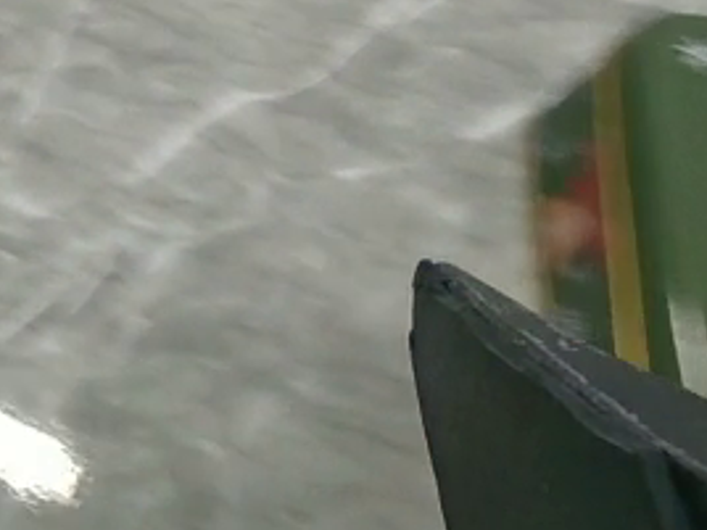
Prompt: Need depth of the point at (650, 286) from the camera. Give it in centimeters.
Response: 25.4 centimeters

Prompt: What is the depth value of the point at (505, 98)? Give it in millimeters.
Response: 325 millimeters

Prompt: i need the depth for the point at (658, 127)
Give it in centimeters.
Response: 26.2 centimeters

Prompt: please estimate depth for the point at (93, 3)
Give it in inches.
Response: 11.2 inches

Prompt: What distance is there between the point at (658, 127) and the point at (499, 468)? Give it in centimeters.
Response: 16.5 centimeters

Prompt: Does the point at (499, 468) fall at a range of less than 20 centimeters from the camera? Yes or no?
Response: yes

